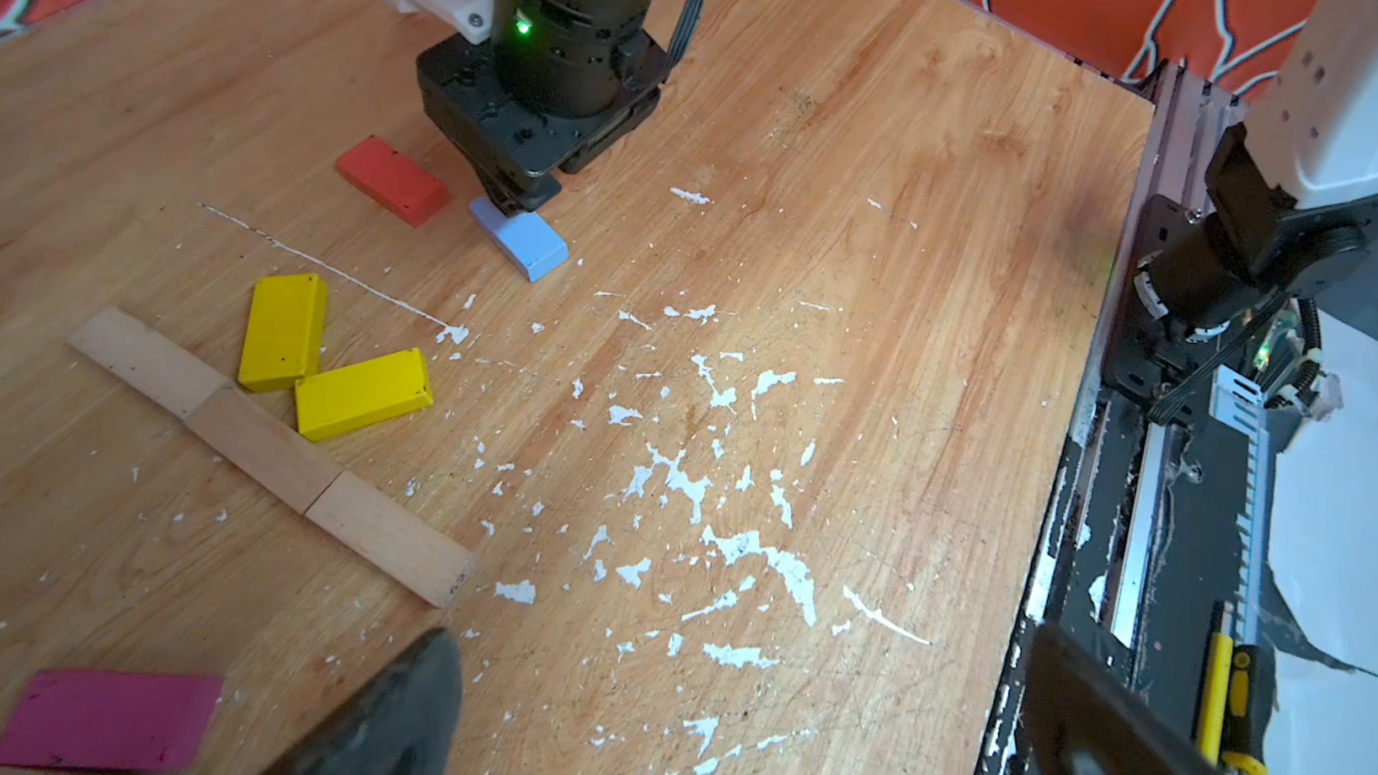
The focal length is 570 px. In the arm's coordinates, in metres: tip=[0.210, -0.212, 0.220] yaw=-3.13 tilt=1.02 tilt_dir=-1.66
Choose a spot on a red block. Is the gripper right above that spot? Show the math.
Red block: at (376, 166)
Spot straight below the gripper: (678, 680)
Error right in the picture ≈ -0.206 m
Error up in the picture ≈ 0.263 m
Picture right, in the arm's axes = (cos(yaw), sin(yaw)) = (cos(-3.13), sin(-3.13)) = (-1.000, -0.012)
Picture up, in the arm's axes = (-sin(yaw), cos(yaw)) = (0.012, -1.000)
Move = error right * picture right + error up * picture up = -0.206 * (-1.000, -0.012) + 0.263 * (0.012, -1.000) = (0.209, -0.261) m
Target = tip + move = (0.210, -0.212) + (0.209, -0.261) = (0.419, -0.473) m
Distance to move = sqrt(0.209^2 + (-0.261)^2) = 0.334 m
Lined up (within 0.02 m)? 0.334 >= 0.02, so no
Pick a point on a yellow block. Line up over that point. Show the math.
Yellow block: at (376, 390)
Spot straight below the gripper: (678, 680)
Error right in the picture ≈ -0.164 m
Error up in the picture ≈ 0.122 m
Picture right, in the arm's axes = (cos(yaw), sin(yaw)) = (cos(-3.13), sin(-3.13)) = (-1.000, -0.012)
Picture up, in the arm's axes = (-sin(yaw), cos(yaw)) = (0.012, -1.000)
Move = error right * picture right + error up * picture up = -0.164 * (-1.000, -0.012) + 0.122 * (0.012, -1.000) = (0.165, -0.120) m
Target = tip + move = (0.210, -0.212) + (0.165, -0.120) = (0.375, -0.332) m
Distance to move = sqrt(0.165^2 + (-0.120)^2) = 0.204 m
Already lined up (within 0.02 m)? 0.204 >= 0.02, so no
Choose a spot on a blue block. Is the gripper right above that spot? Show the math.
Blue block: at (522, 232)
Spot straight below the gripper: (678, 680)
Error right in the picture ≈ -0.109 m
Error up in the picture ≈ 0.223 m
Picture right, in the arm's axes = (cos(yaw), sin(yaw)) = (cos(-3.13), sin(-3.13)) = (-1.000, -0.012)
Picture up, in the arm's axes = (-sin(yaw), cos(yaw)) = (0.012, -1.000)
Move = error right * picture right + error up * picture up = -0.109 * (-1.000, -0.012) + 0.223 * (0.012, -1.000) = (0.112, -0.222) m
Target = tip + move = (0.210, -0.212) + (0.112, -0.222) = (0.322, -0.434) m
Distance to move = sqrt(0.112^2 + (-0.222)^2) = 0.249 m
Lined up (within 0.02 m)? 0.249 >= 0.02, so no
